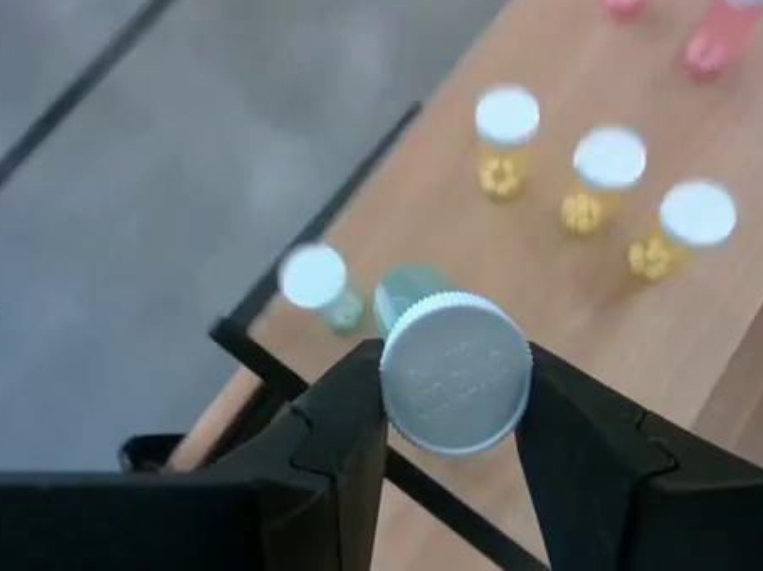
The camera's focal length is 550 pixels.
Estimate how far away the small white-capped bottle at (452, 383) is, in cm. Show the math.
True span ≈ 2.7 cm
Edges: (429, 451), (481, 298)
Span in pixels = √((481 − 429)² + (451 − 298)²) = 162 px
Distance from the camera = focal length × true span / span in pixels = 550 × 2.7 / 162 = 9.2 cm
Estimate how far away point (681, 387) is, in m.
0.246
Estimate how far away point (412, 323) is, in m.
0.089
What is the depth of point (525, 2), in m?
0.312
